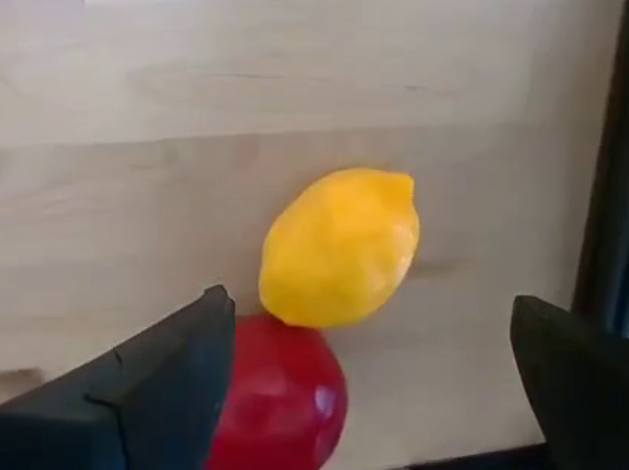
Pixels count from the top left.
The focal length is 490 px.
The fingertips would come level with the black frame rail at pixel (611, 180) after a forward move of 0.11 m.
The lemon at pixel (340, 247) sits 0.06 m from the gripper's fingertips.
To line the gripper up with the black frame rail at pixel (611, 180), it should move 0.11 m to the right and 0.00 m up.
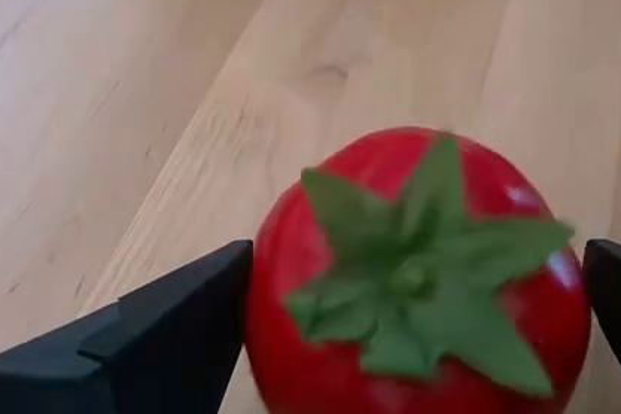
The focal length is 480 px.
The glossy red tomato at pixel (416, 303) sits 0.03 m from the gripper's fingertips.
